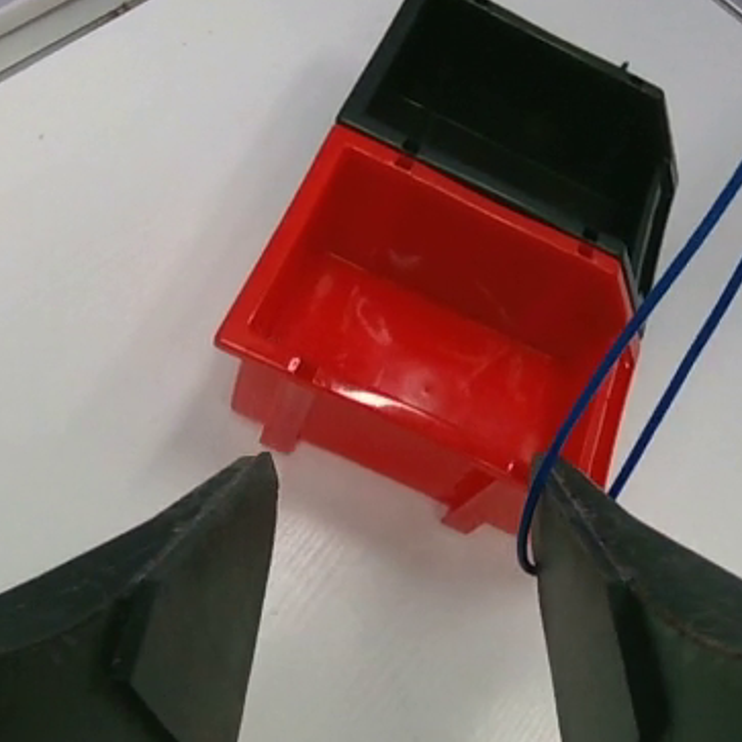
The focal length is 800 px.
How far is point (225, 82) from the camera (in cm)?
43.0
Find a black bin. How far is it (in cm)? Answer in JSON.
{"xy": [544, 125], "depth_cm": 44.6}
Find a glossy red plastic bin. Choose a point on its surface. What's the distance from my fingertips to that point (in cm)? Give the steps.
Where the fingertips would meet: pixel (399, 468), depth ≈ 14.9 cm
Glossy red plastic bin: pixel (418, 330), depth ≈ 40.2 cm
Ahead = object depth - fingertip depth = 40.2 - 14.9 = 25.3 cm
Right of the fingertips ≈ -0.1 cm
Down from the fingertips ≈ -4.2 cm
Straight-line distance = √(ahead² + right² + down²) = √(25.3² + (-0.1)² + (-4.2)²) = 25.6 cm
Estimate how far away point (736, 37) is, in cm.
58.5
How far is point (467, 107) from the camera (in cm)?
45.1
